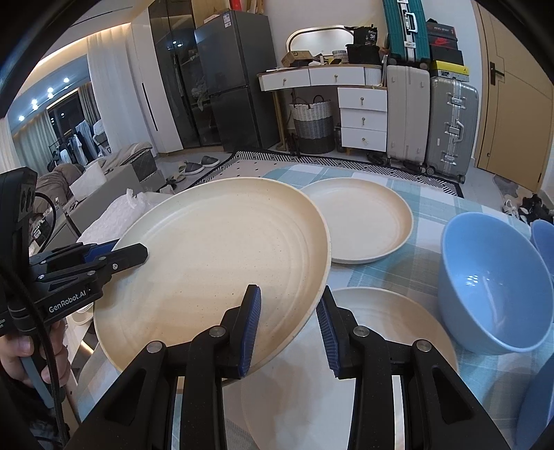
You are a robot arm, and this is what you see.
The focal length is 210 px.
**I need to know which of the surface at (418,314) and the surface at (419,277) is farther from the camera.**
The surface at (419,277)

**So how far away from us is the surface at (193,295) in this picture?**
5.5 inches

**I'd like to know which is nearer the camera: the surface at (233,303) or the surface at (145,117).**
The surface at (233,303)

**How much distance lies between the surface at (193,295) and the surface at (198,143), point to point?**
115.9 inches

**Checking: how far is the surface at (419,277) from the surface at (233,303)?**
9.4 inches

